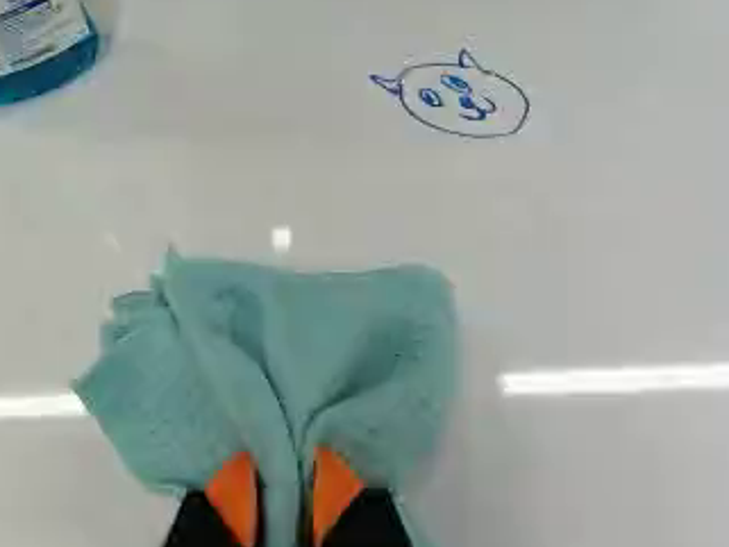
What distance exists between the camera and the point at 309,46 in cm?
43.2

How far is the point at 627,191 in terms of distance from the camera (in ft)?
1.154

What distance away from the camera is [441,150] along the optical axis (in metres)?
0.370

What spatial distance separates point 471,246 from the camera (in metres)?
0.326

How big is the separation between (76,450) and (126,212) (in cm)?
15.7

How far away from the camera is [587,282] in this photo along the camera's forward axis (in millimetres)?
312

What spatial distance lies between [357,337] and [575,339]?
0.508 feet

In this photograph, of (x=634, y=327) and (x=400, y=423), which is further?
(x=634, y=327)

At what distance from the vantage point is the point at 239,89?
15.94 inches

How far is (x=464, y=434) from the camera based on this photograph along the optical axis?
257 millimetres

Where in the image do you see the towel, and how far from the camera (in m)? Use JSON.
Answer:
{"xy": [316, 350], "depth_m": 0.173}

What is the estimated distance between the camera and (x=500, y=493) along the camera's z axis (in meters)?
0.241

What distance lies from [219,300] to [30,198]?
243 mm

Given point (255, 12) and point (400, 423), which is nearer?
point (400, 423)

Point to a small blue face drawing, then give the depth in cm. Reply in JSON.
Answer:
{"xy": [459, 94], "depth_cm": 40.1}

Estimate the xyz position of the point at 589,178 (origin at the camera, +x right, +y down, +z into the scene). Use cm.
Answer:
(12.9, -5.2, 35.8)

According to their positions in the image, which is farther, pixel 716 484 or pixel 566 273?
pixel 566 273

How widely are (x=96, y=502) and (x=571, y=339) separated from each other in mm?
249

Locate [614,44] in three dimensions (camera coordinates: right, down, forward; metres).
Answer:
(0.164, -0.149, 0.431)
